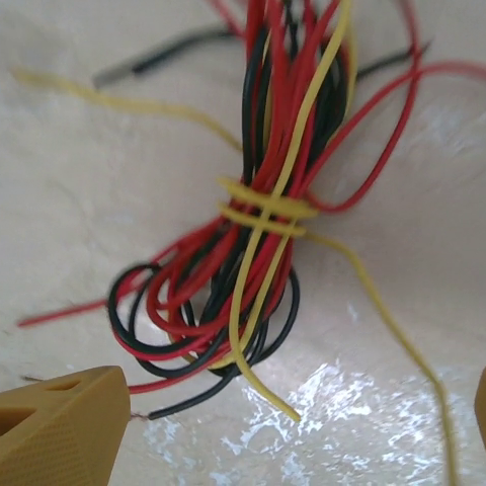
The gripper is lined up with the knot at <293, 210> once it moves 0.003 meters left and 0.019 meters up.
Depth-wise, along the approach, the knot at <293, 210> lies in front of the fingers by 0.062 meters.
